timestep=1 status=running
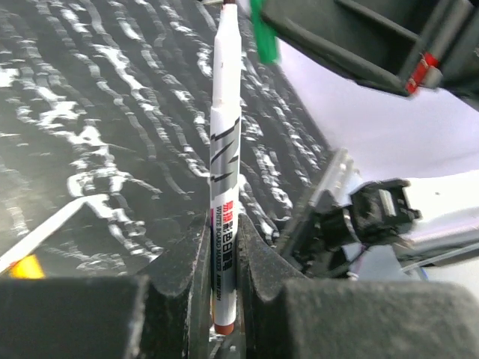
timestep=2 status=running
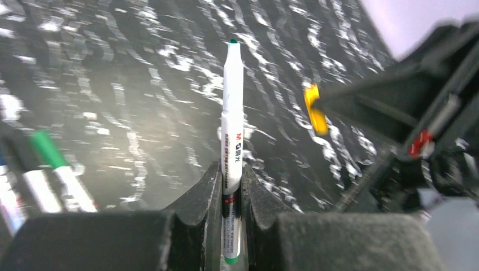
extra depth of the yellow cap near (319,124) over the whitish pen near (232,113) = 0.118 m
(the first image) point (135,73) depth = 0.378 m
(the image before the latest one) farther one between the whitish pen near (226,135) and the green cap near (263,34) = the green cap
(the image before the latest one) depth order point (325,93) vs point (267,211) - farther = point (325,93)
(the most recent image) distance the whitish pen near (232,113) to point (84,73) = 0.246 m
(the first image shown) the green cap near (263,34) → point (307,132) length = 0.526 m
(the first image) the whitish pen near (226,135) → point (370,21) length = 0.112 m
